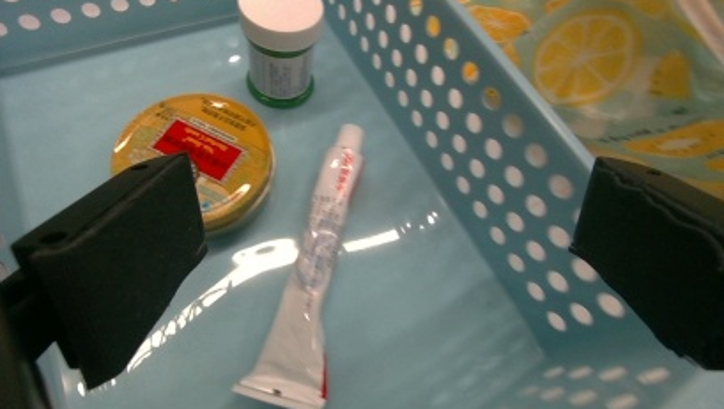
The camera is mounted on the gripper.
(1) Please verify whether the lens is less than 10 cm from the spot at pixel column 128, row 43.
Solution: nope
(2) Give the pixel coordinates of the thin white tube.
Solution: column 315, row 257
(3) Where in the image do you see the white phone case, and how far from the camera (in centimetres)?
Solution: not in frame
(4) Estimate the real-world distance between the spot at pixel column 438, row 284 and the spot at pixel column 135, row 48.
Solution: 22.1 cm
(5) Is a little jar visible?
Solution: yep
